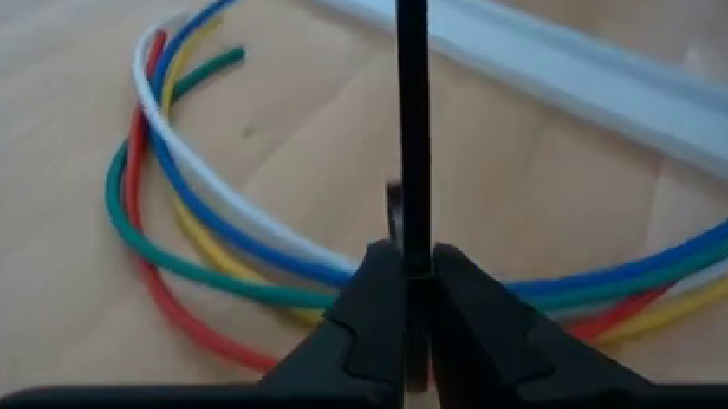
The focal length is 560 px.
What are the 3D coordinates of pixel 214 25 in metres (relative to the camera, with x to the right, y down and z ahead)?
(-0.074, -0.089, 0.274)

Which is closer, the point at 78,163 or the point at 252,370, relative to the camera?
the point at 252,370

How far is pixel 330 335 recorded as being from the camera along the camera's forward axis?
71 millimetres

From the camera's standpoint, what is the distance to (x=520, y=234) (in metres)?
0.180

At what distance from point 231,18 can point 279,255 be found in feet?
0.538

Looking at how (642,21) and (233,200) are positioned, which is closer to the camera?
(233,200)

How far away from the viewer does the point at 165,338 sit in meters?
0.152

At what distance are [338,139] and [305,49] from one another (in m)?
0.069

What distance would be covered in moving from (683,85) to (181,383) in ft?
0.744

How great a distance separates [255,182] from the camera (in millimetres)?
195

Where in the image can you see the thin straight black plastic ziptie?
(406,68)

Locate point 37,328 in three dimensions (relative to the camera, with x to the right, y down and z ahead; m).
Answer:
(-0.088, 0.033, 0.153)

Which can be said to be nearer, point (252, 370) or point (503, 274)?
point (252, 370)

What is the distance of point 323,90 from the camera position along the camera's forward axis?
0.771 ft

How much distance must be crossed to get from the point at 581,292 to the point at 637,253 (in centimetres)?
4.2

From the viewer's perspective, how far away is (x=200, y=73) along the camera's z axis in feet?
0.782

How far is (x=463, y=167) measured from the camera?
202mm

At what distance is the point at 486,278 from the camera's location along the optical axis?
0.091 m
